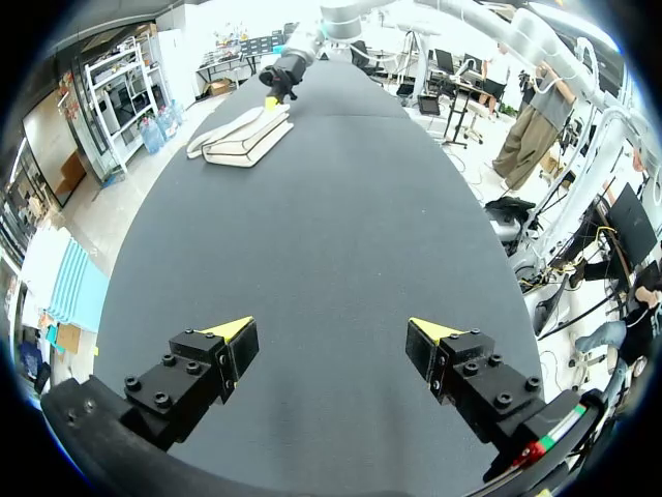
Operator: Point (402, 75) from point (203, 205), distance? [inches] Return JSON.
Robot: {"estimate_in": 186.6}
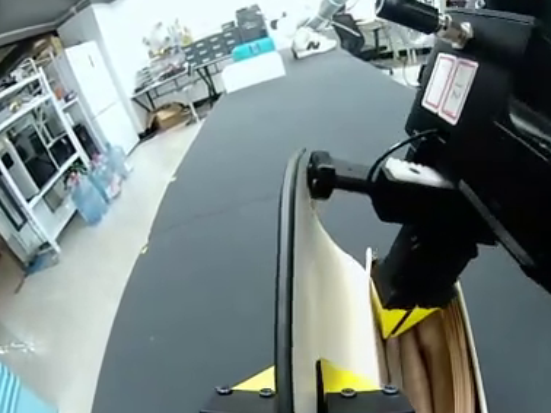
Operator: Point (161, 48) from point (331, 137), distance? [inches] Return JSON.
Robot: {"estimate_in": 212.6}
